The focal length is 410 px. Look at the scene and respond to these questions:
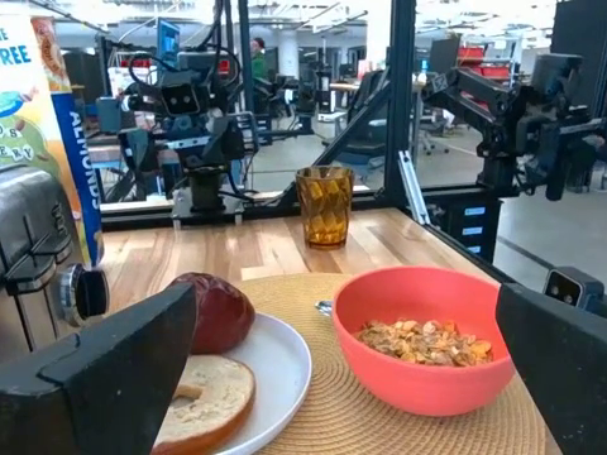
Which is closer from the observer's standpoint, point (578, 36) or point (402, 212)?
point (402, 212)

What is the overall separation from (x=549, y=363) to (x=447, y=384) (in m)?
0.203

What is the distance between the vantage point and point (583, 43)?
3.422 metres

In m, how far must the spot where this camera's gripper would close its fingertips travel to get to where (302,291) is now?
0.394

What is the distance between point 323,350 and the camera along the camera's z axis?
389mm

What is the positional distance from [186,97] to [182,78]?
0.024 meters

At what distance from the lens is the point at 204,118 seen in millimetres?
558

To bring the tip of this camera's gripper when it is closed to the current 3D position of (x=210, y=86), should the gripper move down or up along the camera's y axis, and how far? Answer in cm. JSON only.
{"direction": "up", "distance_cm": 21.4}

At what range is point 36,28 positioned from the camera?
463 millimetres

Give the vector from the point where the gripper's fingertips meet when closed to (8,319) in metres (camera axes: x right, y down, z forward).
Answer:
(-0.198, 0.037, 0.149)

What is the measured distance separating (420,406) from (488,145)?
69.7cm

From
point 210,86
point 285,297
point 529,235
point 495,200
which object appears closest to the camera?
point 285,297

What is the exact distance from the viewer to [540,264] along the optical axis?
2422 mm

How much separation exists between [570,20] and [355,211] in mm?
3926

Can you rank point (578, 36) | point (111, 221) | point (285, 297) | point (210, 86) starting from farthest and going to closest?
1. point (578, 36)
2. point (111, 221)
3. point (210, 86)
4. point (285, 297)

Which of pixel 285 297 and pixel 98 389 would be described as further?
pixel 285 297

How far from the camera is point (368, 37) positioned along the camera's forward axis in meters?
4.588

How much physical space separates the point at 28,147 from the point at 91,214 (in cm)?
10.6

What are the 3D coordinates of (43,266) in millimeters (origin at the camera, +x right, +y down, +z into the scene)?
(-165, 25, 264)

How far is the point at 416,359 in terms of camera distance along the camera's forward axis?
0.311 metres

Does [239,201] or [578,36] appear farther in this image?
[578,36]

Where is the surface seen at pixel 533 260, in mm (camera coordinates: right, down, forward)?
(1424, 208, 2484)

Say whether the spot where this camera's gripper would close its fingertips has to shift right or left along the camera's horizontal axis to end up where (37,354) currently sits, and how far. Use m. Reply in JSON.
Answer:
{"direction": "left", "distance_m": 0.057}

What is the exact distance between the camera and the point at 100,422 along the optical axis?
0.068 m

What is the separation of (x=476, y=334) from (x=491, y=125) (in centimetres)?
59.0

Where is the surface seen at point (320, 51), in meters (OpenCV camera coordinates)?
(0.194, -1.987, 4.613)

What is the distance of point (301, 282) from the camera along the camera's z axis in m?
0.520
